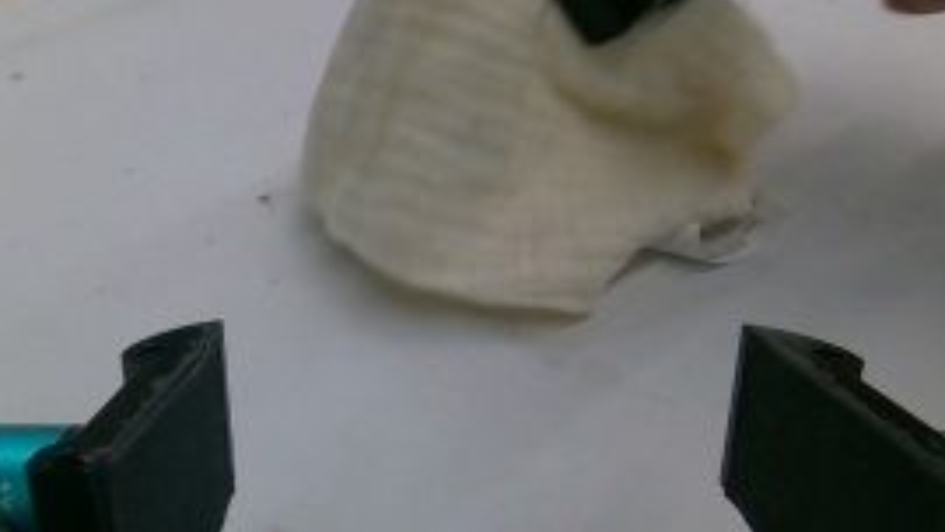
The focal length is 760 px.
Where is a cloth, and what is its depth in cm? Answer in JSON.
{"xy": [505, 145], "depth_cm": 22.8}
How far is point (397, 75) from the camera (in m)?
0.223
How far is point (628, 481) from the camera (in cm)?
18.7
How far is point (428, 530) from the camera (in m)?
0.179
